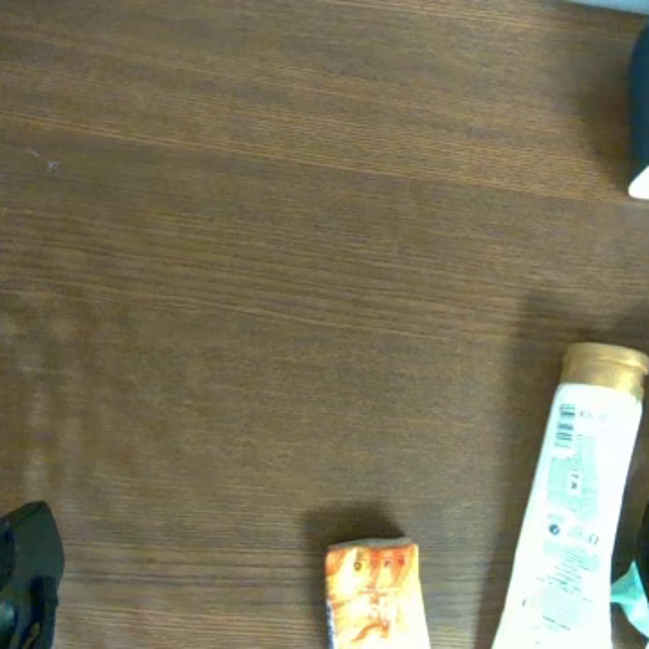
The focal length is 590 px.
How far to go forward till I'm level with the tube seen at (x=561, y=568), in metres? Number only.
0.171

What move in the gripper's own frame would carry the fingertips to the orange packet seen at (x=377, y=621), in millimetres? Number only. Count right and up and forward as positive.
(+14, -220, +150)

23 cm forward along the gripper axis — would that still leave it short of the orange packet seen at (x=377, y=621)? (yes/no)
No.

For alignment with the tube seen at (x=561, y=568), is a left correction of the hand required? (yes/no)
No.

